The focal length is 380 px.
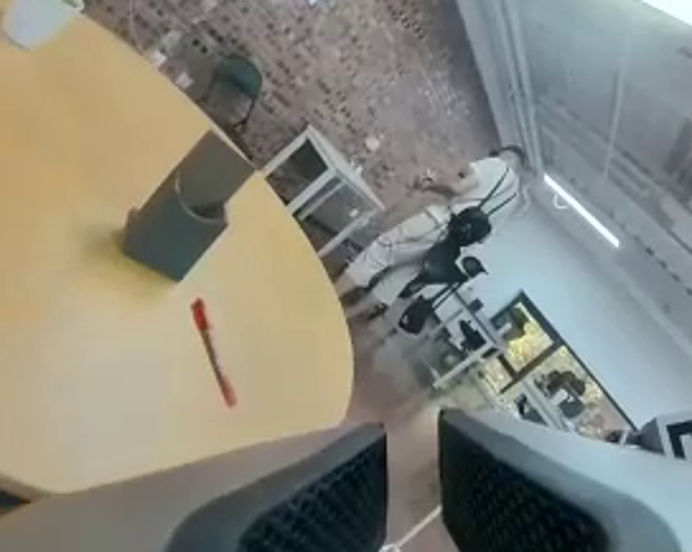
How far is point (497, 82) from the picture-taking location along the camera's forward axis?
3376mm

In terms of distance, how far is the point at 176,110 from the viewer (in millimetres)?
831

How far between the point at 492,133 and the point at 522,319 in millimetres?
2424

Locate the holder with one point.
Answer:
(181, 214)

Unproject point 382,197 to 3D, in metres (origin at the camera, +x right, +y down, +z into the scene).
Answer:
(0.395, -0.865, 4.128)

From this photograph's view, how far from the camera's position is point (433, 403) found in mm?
3169

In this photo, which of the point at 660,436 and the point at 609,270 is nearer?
the point at 660,436

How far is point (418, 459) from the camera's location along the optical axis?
88.76 inches

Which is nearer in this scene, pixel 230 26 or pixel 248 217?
pixel 248 217

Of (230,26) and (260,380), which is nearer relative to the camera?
(260,380)

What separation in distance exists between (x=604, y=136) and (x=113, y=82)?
3.710 metres

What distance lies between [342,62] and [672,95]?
232.8 cm

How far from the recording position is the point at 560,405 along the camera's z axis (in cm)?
327.2

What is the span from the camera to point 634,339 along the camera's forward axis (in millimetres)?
3789

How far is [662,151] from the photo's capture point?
2.358 metres

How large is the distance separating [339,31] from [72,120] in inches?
98.27

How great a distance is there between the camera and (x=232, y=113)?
8.312 feet

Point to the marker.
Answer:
(207, 339)

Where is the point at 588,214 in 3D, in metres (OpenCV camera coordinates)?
(2.545, -0.615, 3.496)
